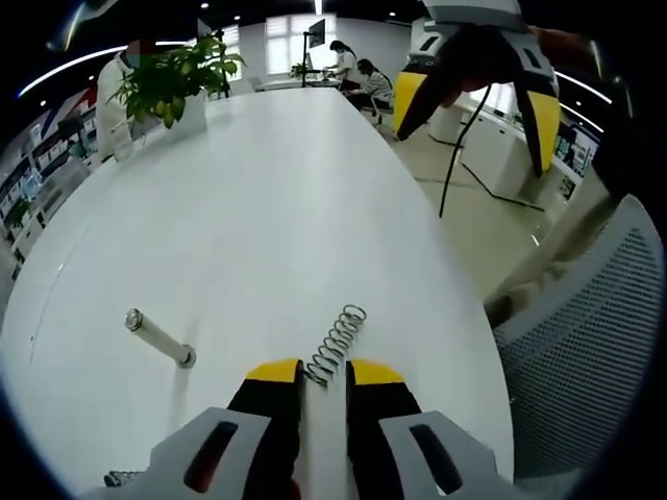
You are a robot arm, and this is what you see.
- Determine the physical width of the spring. (in centimeters)
= 1.6
- Need depth of the spring from the camera. (in centimeters)
= 12.7
